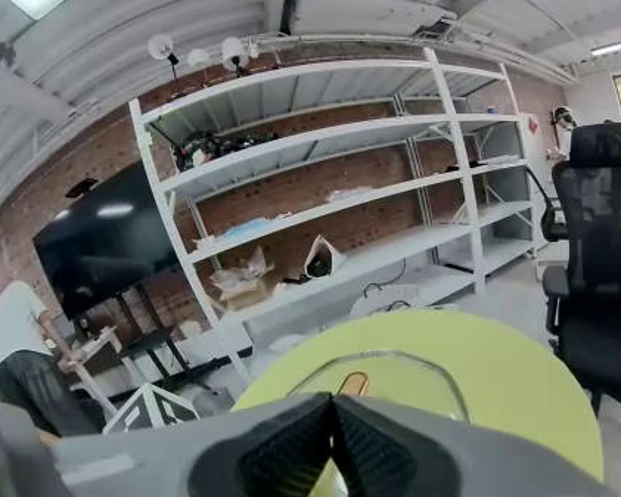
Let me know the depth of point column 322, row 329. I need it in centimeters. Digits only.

132.1

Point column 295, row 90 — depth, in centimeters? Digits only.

142.4

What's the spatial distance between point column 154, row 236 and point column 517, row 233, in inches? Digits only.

132.7

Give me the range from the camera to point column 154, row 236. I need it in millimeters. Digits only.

1306

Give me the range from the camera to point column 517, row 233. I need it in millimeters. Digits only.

1954

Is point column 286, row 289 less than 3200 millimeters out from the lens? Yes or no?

yes

